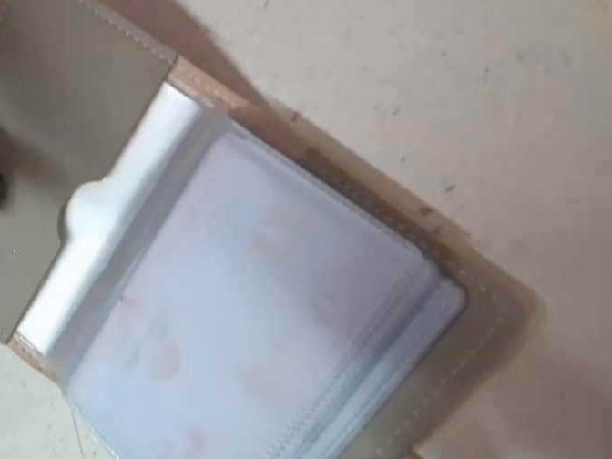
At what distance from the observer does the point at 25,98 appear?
0.180m

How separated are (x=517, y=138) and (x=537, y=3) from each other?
0.027m

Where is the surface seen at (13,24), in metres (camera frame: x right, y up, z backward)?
(-0.093, 0.064, -0.181)

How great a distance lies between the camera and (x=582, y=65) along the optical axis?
0.153m

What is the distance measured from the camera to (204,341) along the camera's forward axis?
0.538ft

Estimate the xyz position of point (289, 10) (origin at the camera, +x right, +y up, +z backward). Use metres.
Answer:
(-0.005, 0.054, -0.169)

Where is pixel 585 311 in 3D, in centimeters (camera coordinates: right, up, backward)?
(5.1, -1.5, -15.4)

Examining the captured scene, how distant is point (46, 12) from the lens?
0.177m

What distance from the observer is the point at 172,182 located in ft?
0.543

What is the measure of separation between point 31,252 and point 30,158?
0.094 feet

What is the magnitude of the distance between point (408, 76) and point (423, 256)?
0.040 m

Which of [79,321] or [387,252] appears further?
[79,321]

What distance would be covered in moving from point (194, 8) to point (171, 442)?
0.115 meters

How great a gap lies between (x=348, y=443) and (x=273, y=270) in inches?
1.58

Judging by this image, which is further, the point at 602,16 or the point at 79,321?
the point at 79,321

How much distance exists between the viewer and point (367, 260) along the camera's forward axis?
0.154m

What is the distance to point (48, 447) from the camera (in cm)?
19.5

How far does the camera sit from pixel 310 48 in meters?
0.168

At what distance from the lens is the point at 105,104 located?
0.562 feet

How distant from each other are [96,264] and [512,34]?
0.373 ft
